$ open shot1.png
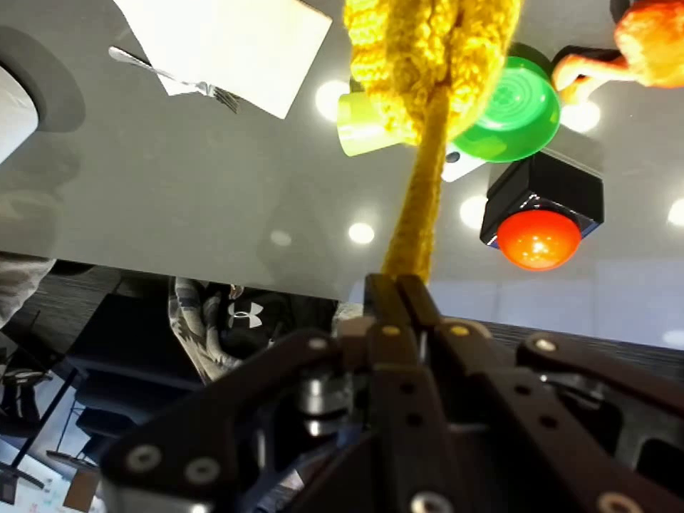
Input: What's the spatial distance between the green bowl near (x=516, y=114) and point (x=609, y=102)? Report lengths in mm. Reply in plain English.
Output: Taking depth into account, the green bowl near (x=516, y=114) and point (x=609, y=102) are 93 millimetres apart.
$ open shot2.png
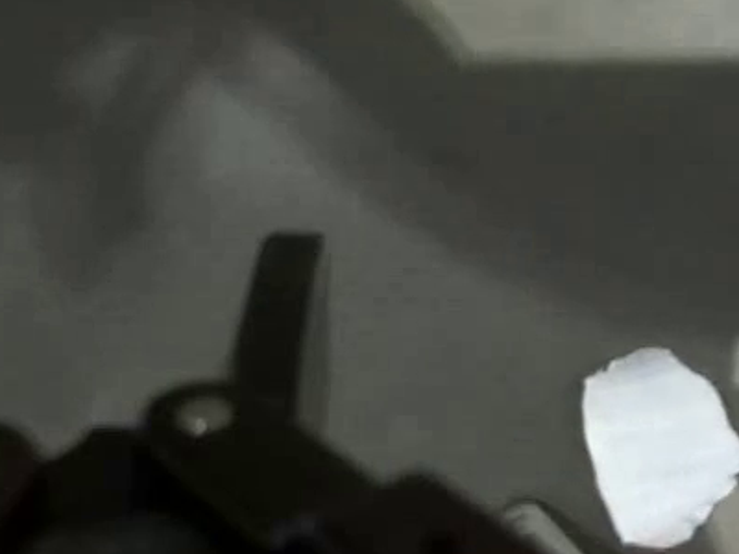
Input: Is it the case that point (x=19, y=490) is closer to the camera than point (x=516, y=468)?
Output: Yes
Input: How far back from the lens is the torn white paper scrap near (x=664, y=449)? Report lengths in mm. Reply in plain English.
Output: The camera depth at the torn white paper scrap near (x=664, y=449) is 307 millimetres.
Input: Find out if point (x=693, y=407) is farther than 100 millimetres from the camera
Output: Yes
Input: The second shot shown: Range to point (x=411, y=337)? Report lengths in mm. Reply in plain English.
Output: The camera is separated from point (x=411, y=337) by 317 millimetres.
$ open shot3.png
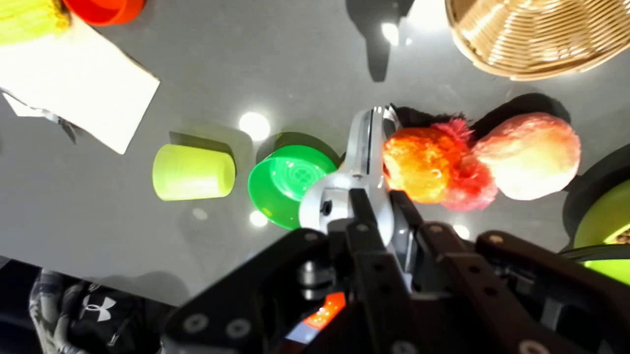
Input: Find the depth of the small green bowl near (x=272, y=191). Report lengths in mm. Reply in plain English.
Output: The small green bowl near (x=272, y=191) sits 490 millimetres from the camera.
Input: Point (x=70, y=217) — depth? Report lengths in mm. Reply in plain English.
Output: Point (x=70, y=217) is at a depth of 693 millimetres.
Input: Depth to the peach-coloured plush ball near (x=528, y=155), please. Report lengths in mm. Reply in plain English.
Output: From the lens, the peach-coloured plush ball near (x=528, y=155) is about 317 millimetres away.
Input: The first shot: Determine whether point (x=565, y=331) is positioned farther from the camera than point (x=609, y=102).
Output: Yes
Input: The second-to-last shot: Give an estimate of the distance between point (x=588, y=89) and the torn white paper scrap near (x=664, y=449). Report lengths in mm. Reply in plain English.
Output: The distance of point (x=588, y=89) from the torn white paper scrap near (x=664, y=449) is about 83 millimetres.
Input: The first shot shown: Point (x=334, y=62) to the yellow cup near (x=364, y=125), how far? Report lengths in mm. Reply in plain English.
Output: Measured point to point, point (x=334, y=62) and the yellow cup near (x=364, y=125) are 95 millimetres apart.
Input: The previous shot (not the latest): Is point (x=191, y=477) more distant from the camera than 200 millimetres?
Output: No
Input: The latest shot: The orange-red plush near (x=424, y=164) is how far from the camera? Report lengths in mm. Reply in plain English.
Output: The camera depth at the orange-red plush near (x=424, y=164) is 347 millimetres.
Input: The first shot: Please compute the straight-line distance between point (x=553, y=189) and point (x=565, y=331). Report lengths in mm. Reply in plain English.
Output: The real-world distance between point (x=553, y=189) and point (x=565, y=331) is approximately 373 millimetres.
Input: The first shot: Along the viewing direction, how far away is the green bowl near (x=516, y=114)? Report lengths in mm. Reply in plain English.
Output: The green bowl near (x=516, y=114) lies at roughly 614 millimetres from the camera.
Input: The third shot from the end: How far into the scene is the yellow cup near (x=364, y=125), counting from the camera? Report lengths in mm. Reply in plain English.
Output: The yellow cup near (x=364, y=125) sits 605 millimetres from the camera.
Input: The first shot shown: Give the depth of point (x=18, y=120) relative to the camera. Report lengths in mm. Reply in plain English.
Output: Point (x=18, y=120) lies at roughly 822 millimetres from the camera.
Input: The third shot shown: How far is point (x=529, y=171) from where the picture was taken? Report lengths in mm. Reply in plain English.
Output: The image puts point (x=529, y=171) at a depth of 322 millimetres.
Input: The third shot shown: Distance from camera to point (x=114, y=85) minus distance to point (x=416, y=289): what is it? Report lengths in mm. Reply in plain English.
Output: Behind point (x=416, y=289), at a greater camera distance, sits point (x=114, y=85), by 334 millimetres.
